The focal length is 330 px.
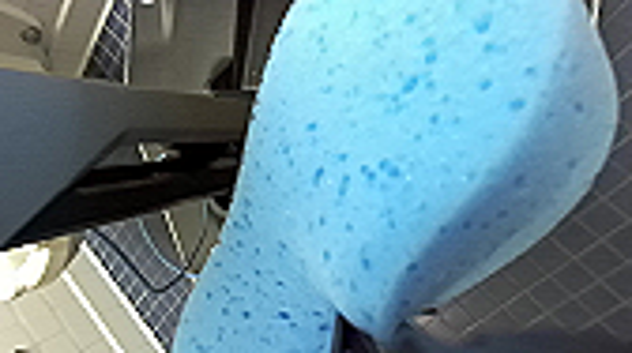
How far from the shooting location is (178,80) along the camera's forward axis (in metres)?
0.529

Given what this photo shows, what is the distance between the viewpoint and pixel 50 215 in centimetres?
14.6

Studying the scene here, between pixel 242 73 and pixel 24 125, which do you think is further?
pixel 242 73

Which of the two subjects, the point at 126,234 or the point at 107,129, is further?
the point at 126,234

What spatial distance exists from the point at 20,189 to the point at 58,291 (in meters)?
1.088

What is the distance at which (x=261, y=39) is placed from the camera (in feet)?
1.672

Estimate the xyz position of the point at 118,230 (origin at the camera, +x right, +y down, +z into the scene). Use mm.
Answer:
(-545, 149, 946)

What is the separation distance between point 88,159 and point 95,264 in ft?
3.513

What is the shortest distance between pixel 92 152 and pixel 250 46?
1.336ft

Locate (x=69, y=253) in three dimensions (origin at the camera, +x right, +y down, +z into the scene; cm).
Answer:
(-40.3, 12.6, 55.5)

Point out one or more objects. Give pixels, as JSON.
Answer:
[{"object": "bright blue sponge", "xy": [415, 170]}]

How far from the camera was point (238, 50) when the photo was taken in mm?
494

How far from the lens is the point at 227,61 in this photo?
19.29 inches

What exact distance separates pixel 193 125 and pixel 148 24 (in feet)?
1.514

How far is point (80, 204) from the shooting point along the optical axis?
6.15 inches

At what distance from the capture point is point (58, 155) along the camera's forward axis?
0.142 metres

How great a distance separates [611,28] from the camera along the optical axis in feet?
1.191
